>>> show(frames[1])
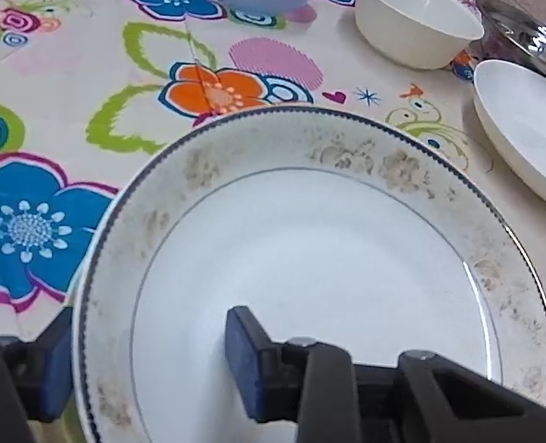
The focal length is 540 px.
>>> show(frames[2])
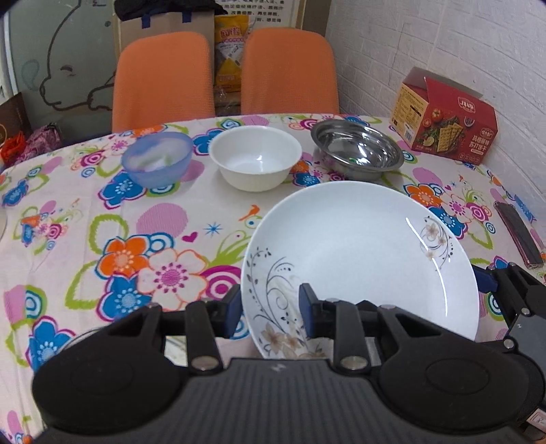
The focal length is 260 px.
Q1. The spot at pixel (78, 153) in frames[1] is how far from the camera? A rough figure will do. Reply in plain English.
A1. From the lens, the spot at pixel (78, 153) in frames[1] is about 234 mm away.

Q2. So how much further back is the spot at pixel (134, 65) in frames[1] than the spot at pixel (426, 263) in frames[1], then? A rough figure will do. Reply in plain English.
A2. Along the optical axis, the spot at pixel (134, 65) in frames[1] lies beyond the spot at pixel (426, 263) in frames[1] by 93 mm.

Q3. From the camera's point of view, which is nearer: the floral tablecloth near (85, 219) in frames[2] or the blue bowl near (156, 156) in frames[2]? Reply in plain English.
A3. In the comparison between the floral tablecloth near (85, 219) in frames[2] and the blue bowl near (156, 156) in frames[2], the closer to the camera is the floral tablecloth.

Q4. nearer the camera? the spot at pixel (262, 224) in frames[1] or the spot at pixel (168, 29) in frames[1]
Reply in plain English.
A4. Of the spot at pixel (262, 224) in frames[1] and the spot at pixel (168, 29) in frames[1], the shallower in depth is the spot at pixel (262, 224) in frames[1].

